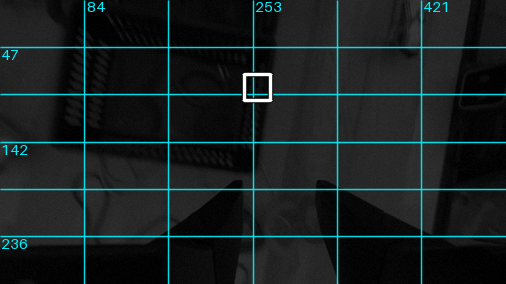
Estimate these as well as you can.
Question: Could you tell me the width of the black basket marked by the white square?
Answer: Around 10.9 cm

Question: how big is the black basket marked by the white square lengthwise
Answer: Around 15.3 cm

